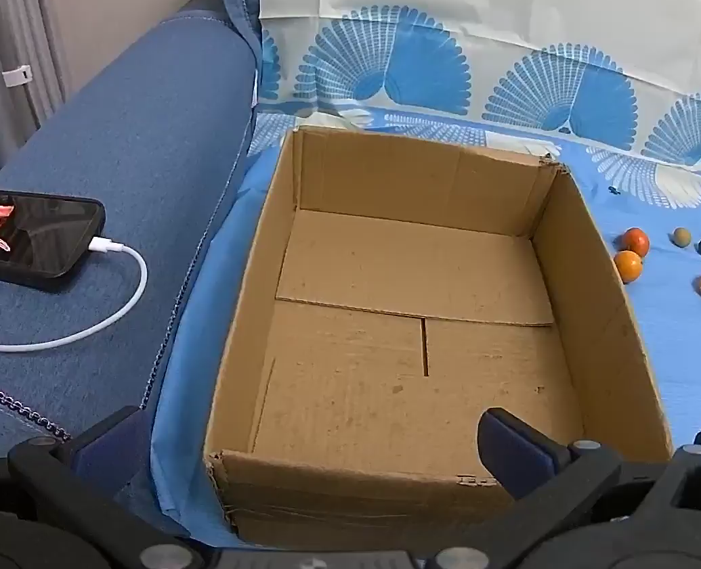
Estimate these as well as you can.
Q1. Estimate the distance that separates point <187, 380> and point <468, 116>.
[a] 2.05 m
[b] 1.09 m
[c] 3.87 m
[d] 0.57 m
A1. [d]

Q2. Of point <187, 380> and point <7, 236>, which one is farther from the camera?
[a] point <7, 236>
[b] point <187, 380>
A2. [b]

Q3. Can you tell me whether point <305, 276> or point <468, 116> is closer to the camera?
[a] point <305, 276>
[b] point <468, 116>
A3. [a]

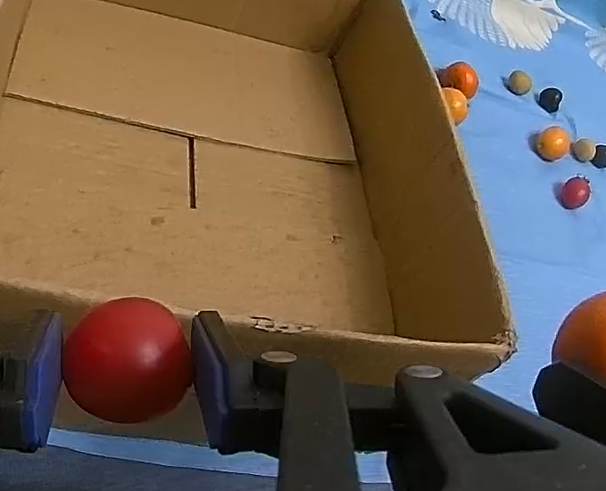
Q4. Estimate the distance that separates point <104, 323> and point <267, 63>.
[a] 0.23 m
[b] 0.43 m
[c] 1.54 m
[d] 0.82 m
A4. [b]

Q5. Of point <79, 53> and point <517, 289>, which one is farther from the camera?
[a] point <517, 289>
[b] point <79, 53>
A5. [a]

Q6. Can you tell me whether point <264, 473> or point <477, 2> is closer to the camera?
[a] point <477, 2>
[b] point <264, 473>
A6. [b]

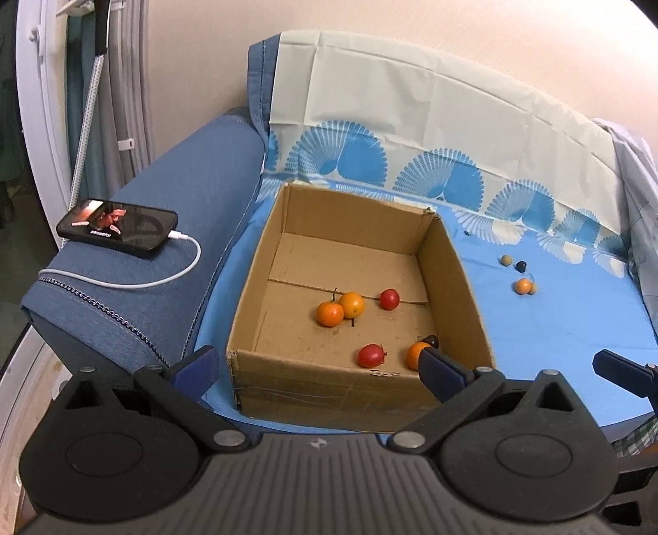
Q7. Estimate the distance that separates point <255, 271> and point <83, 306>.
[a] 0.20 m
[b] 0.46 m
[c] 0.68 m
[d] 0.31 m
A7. [a]

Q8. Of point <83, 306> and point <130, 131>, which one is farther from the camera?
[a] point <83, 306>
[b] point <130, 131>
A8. [b]

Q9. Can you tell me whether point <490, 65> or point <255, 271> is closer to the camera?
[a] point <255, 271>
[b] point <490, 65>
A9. [a]

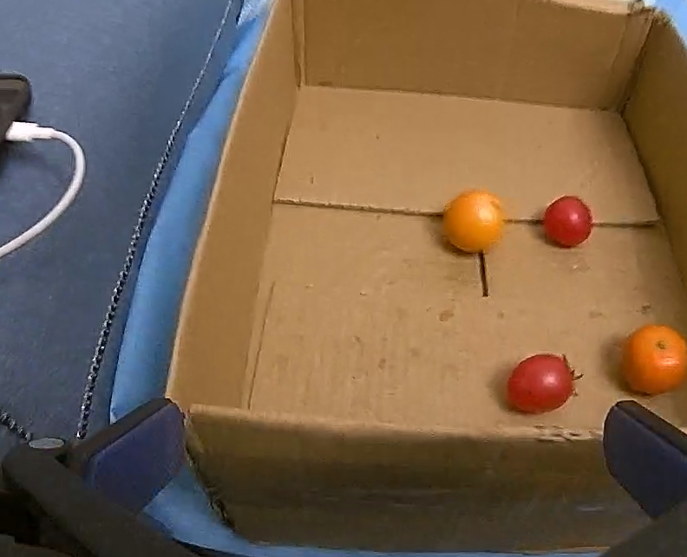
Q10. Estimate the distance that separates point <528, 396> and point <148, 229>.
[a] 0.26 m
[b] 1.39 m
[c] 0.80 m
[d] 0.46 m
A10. [a]

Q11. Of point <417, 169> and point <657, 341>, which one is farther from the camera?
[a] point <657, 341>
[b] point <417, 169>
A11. [b]

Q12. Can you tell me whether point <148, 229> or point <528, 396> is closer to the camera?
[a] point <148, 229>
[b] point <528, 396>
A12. [b]

